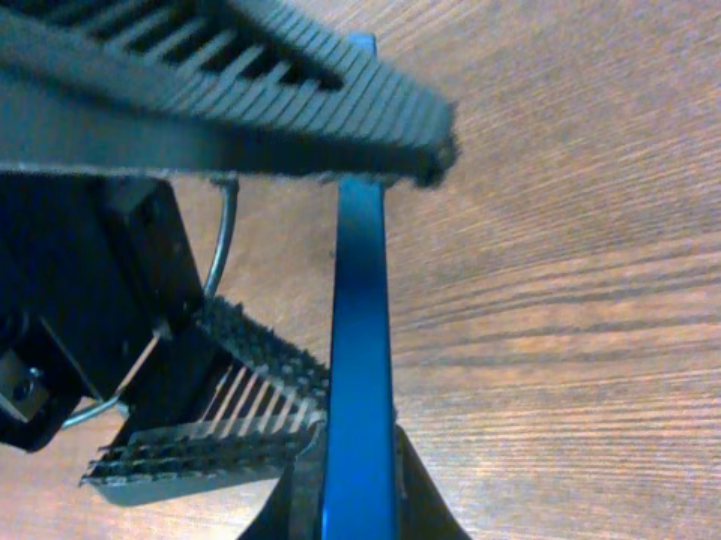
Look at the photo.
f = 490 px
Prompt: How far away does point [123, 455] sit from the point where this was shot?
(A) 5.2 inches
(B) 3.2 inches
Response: A

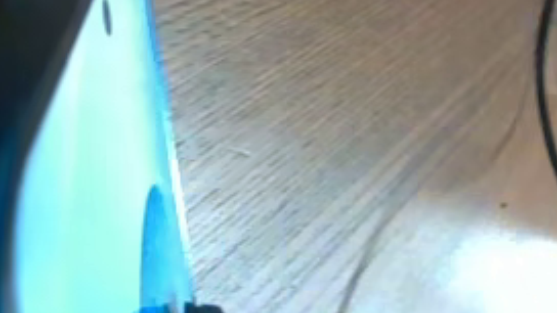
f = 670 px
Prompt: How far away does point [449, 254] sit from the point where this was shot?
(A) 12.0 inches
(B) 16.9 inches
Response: A

